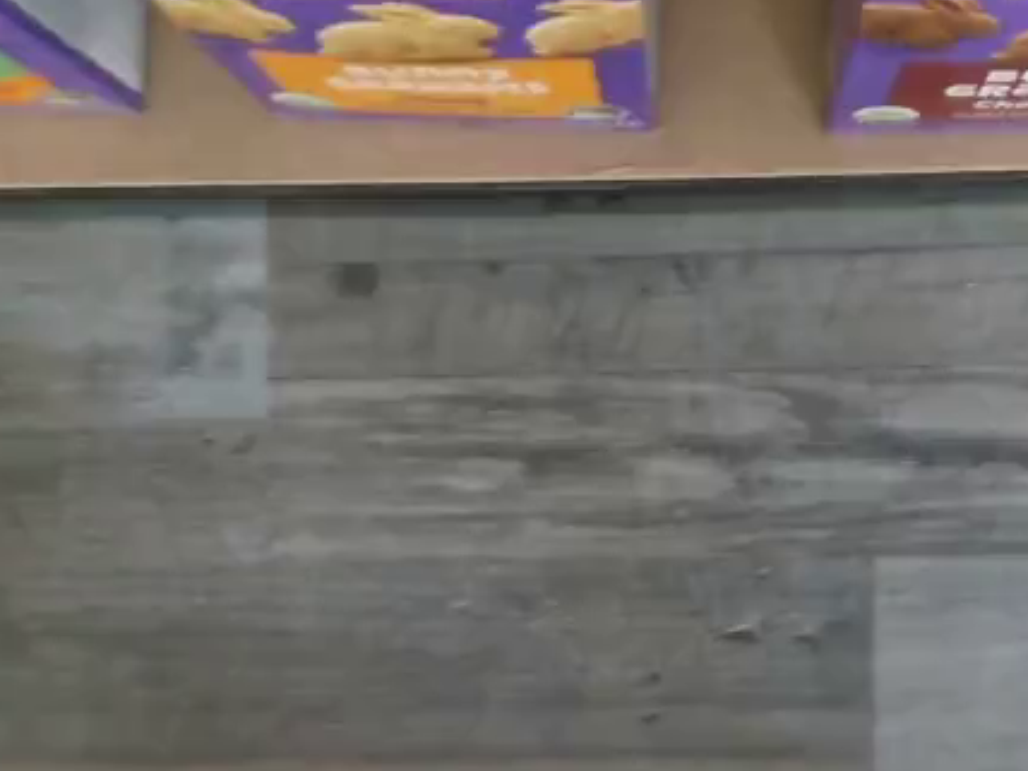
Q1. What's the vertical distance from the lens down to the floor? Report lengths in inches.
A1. 23.2 inches

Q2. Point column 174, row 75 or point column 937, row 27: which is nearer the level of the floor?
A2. Point column 174, row 75

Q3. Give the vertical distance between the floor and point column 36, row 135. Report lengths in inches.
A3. 2.9 inches

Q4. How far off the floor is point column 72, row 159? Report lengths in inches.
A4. 2.7 inches

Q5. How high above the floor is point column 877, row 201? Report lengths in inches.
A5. 0.0 inches

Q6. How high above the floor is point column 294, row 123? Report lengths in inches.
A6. 2.8 inches

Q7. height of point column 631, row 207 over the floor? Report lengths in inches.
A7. 0.0 inches

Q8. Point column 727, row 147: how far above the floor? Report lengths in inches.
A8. 2.7 inches

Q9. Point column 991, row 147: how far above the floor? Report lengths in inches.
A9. 2.8 inches

